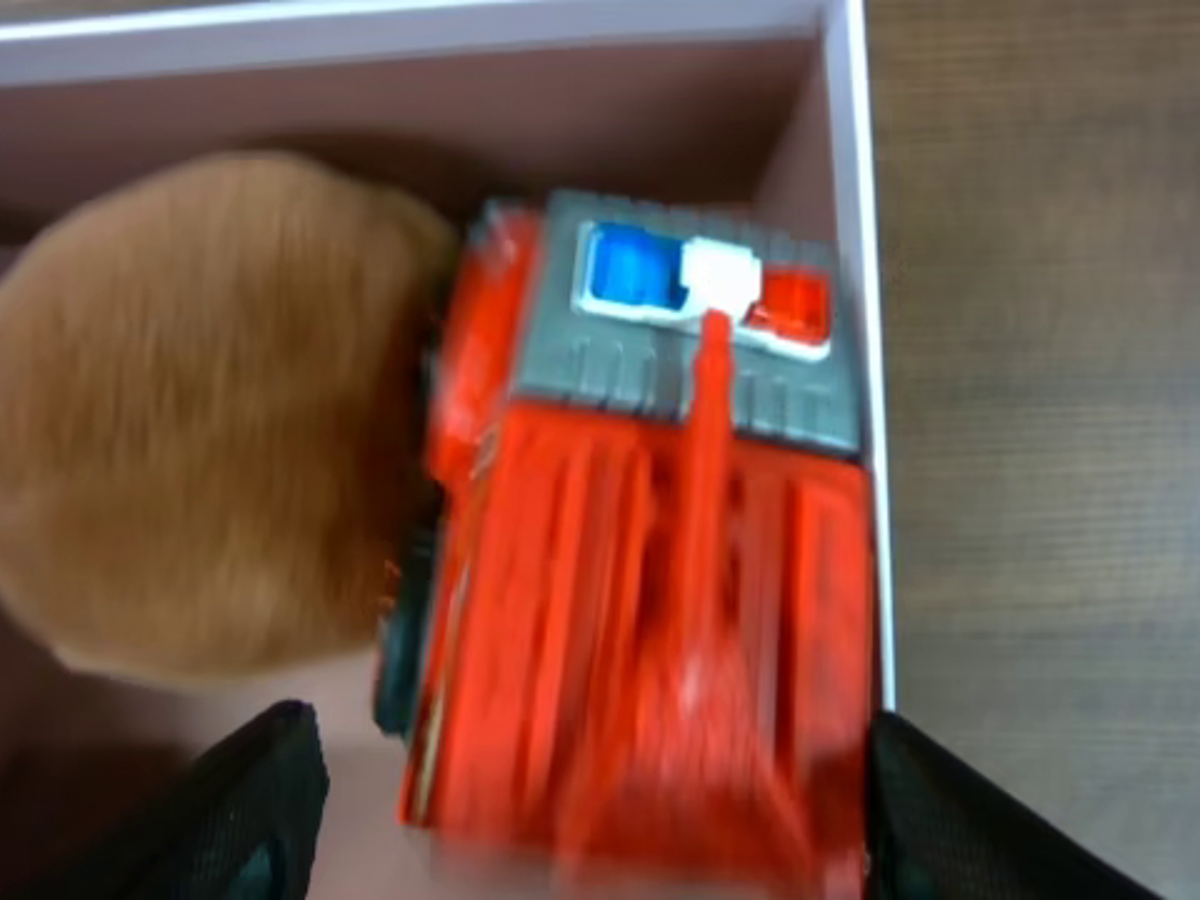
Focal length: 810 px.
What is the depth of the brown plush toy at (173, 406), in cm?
13.1
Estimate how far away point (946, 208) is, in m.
0.190
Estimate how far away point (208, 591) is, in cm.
12.6
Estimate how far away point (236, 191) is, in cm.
12.8
